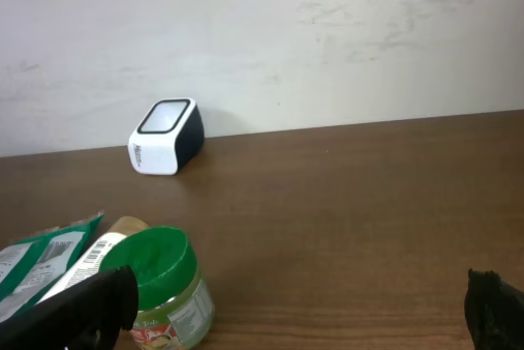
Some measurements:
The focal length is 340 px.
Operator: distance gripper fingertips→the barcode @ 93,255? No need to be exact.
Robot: Around 30 cm.
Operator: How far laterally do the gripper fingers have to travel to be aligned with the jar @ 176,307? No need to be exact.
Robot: 8 cm to the left.
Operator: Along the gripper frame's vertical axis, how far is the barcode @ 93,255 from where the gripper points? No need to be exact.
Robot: 14 cm down.
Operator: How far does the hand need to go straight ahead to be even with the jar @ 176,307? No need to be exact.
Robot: Around 11 cm.
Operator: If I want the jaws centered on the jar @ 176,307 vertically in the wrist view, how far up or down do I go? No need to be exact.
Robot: 12 cm down.
